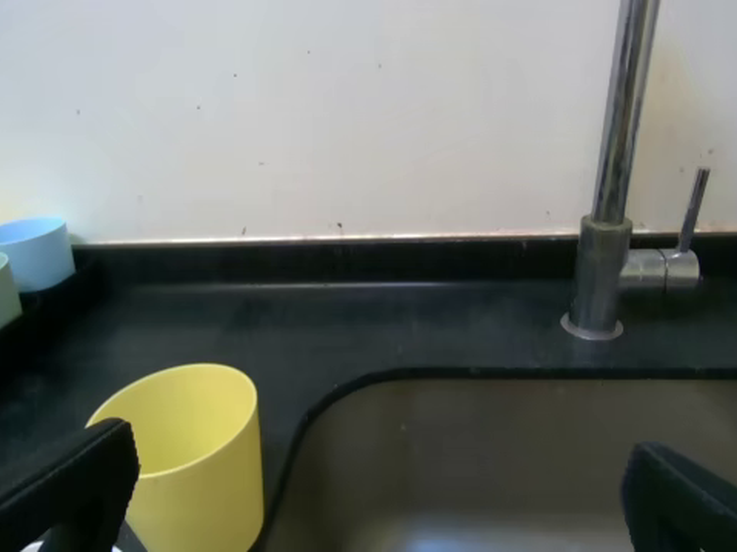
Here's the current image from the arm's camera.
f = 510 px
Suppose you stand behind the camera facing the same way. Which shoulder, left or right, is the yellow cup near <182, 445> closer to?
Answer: Left.
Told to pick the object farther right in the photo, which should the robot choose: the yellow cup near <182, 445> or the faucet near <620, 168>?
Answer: The faucet.
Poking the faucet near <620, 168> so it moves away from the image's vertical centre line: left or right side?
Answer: Left.
